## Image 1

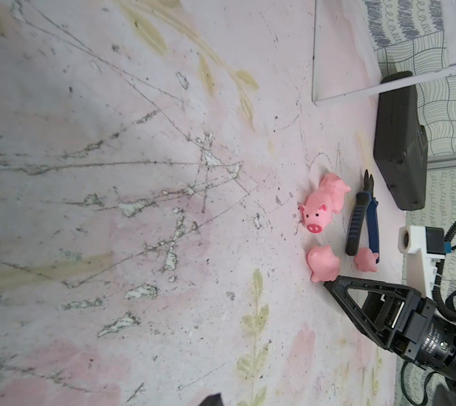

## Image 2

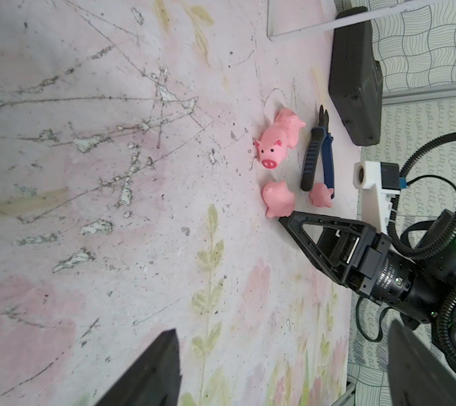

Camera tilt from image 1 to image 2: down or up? Down
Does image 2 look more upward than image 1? No
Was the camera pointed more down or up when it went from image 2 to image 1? Up
